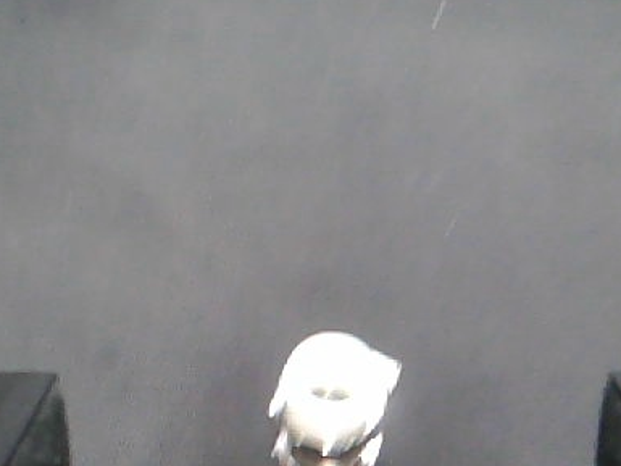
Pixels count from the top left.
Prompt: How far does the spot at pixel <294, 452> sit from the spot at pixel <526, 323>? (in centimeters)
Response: approximately 19.0 centimeters

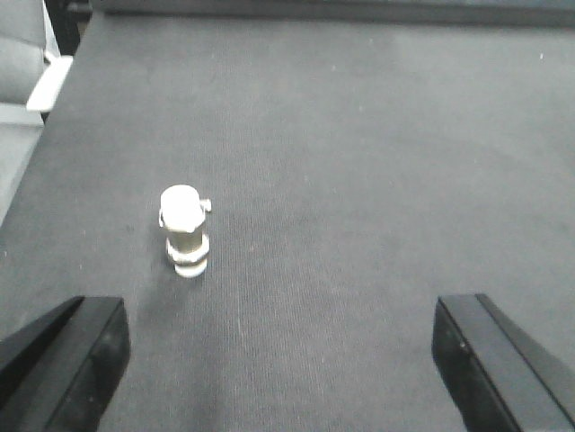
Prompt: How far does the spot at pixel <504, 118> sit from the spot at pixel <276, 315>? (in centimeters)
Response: approximately 48.8 centimeters

